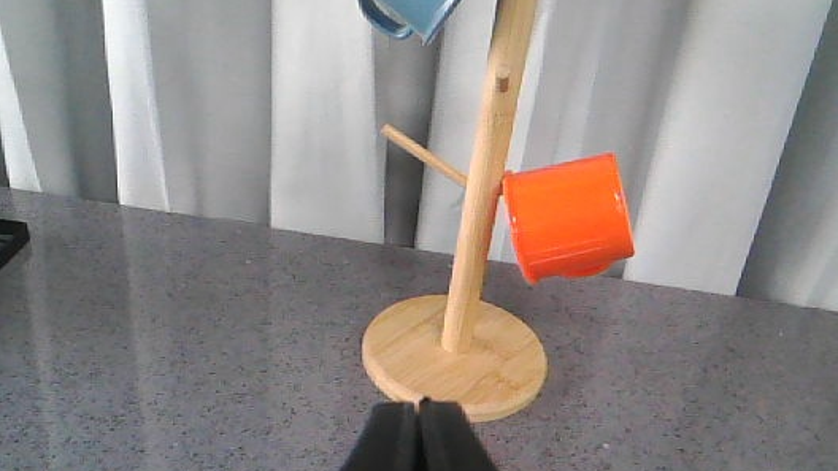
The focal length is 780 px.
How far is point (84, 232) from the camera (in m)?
0.65
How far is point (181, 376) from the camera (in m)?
0.52
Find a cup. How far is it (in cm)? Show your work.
Location: (565, 208)
Edge pixels: (512, 231), (626, 209)
Size in pixels = sqrt((626 - 512)**2 + (231 - 209)**2) = 116 px
Actual size ~ 6.8 cm
Depth = focal length * actual size / size in pixels = 780 * 6.8 / 116 = 45.7 cm
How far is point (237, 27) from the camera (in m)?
0.62
